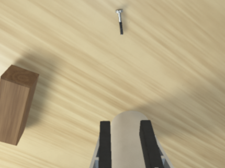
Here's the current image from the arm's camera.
Operator: In this image, is the bolt less than 6 cm from the tips of the fingers?
Robot: No
Operator: What distance separates the block from the camera? Use a full sentence.
Robot: The block is at a depth of 22 cm.
Operator: Is the cup positioned less than 3 cm from the arm's fingertips?
Robot: No
Operator: Sighting down the gripper, is the block within 5 cm of that line?
Robot: No
